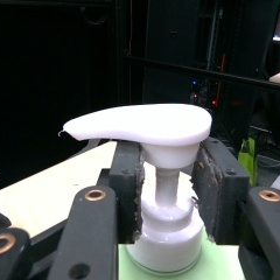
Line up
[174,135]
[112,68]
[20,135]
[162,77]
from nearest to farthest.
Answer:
1. [174,135]
2. [20,135]
3. [112,68]
4. [162,77]

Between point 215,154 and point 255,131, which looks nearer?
point 215,154

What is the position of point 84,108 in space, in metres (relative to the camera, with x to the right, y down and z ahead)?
(-0.355, -0.199, 1.639)

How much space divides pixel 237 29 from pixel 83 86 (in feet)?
3.857

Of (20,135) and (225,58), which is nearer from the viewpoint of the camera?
(20,135)

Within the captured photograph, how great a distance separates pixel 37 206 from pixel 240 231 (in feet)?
1.791

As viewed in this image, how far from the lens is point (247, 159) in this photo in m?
1.403

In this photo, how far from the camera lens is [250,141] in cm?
145.7

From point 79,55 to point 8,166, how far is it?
2.382ft

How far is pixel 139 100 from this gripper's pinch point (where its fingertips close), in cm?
163.1

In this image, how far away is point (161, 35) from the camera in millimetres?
1537

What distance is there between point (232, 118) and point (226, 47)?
1.800 ft

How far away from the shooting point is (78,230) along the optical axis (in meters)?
0.056

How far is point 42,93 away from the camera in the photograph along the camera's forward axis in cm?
136.0

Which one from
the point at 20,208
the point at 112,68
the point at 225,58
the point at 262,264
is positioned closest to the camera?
the point at 262,264

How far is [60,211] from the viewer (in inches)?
20.87

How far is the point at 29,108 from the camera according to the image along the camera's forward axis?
133.4cm

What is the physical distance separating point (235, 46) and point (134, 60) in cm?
85.9

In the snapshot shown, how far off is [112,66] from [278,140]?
1.433 meters

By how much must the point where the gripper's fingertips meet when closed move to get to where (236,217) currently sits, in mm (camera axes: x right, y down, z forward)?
(19, 18, -34)

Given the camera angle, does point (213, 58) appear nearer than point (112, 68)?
No

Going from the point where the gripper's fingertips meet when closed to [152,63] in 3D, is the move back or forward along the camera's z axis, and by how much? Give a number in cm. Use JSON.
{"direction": "forward", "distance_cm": 127.5}

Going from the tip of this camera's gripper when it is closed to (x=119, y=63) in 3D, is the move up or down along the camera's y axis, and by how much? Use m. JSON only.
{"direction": "up", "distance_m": 0.455}

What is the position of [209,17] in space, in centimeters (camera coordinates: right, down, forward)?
(53.0, -93.8, 191.1)

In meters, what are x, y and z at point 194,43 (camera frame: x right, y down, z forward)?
(0.336, -0.595, 1.556)

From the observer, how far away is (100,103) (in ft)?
5.695

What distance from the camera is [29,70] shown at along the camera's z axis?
126.1cm
